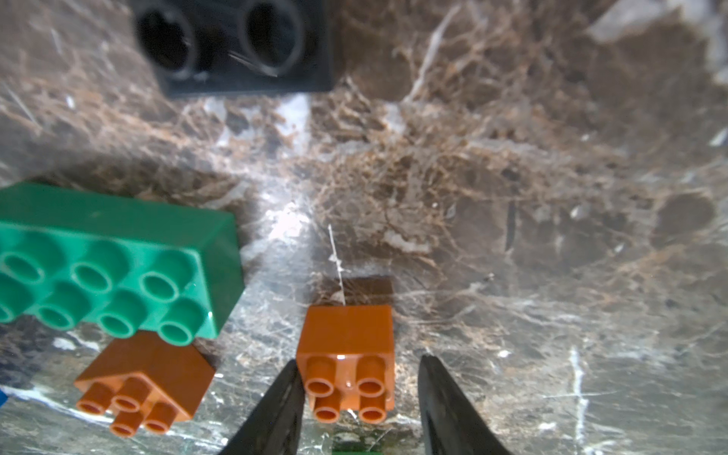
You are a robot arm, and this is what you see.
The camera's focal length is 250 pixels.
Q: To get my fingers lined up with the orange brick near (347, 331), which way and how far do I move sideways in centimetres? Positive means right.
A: -0.6
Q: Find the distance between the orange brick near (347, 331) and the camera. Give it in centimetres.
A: 8.9
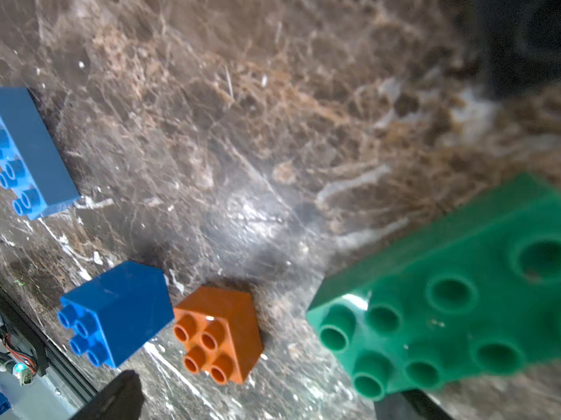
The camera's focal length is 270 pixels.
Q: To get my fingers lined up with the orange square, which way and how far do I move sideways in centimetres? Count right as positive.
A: -1.8
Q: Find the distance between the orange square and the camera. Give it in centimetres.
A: 10.7
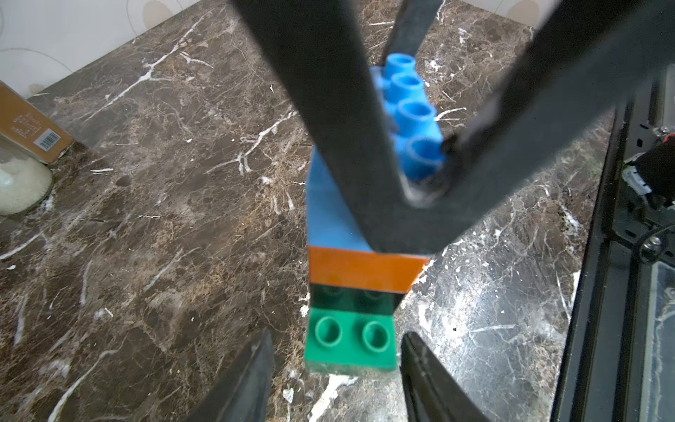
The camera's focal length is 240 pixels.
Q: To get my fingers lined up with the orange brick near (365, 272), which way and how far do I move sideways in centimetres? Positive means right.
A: +0.9
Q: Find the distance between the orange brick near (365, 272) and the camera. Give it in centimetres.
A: 6.6
